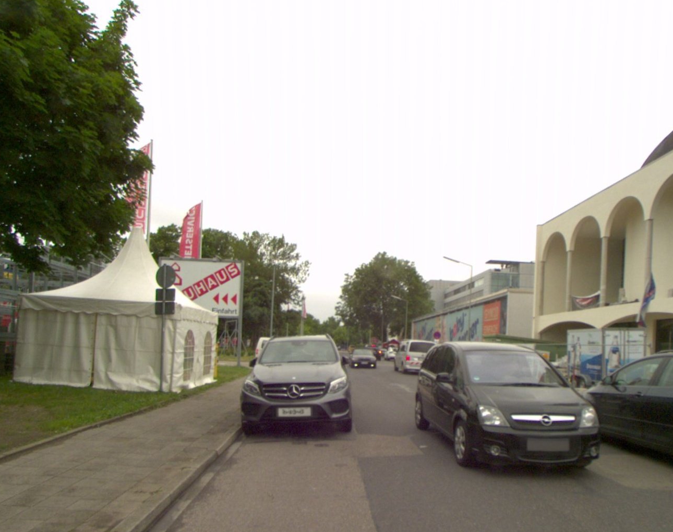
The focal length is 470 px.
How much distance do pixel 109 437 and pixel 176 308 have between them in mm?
5135

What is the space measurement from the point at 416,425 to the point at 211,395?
7.21 metres

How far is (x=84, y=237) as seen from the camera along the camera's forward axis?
30.4 feet

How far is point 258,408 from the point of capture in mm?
7488

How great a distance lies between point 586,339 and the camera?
62.3 ft

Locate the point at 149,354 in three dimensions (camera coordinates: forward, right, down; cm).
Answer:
(1220, -479, 232)

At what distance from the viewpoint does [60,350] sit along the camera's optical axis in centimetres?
1220

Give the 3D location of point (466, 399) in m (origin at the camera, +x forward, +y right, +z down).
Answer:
(6.09, 1.74, 1.78)

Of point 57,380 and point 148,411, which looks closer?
point 148,411

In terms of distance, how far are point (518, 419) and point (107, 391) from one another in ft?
33.8

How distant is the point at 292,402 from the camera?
293 inches

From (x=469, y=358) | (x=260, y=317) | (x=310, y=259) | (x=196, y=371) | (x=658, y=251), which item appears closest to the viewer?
(x=469, y=358)

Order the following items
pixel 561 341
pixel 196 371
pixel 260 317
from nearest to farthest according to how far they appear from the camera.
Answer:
pixel 196 371
pixel 561 341
pixel 260 317

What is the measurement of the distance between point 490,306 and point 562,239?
12.6m

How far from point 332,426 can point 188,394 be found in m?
6.66

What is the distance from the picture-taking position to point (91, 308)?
40.6 ft

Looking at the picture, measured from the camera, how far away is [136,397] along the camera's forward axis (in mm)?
11482

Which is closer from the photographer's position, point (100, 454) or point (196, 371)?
point (100, 454)

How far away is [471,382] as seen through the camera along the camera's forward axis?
8456mm

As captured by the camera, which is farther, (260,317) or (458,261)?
(260,317)

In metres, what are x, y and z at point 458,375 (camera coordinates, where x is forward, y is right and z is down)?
(7.46, 1.99, 1.77)

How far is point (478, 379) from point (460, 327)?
2079 inches

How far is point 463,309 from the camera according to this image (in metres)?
58.8
